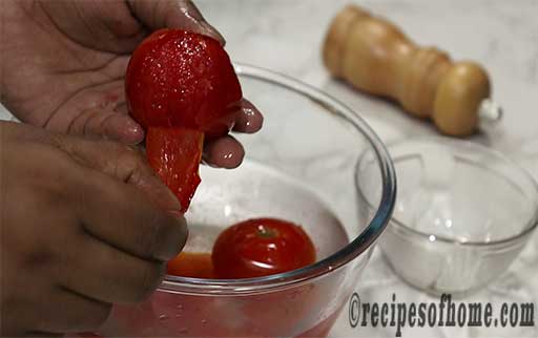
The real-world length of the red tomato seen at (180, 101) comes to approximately 4 inches.
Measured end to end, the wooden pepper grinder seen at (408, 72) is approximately 6 inches.
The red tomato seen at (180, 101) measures 2 inches across.
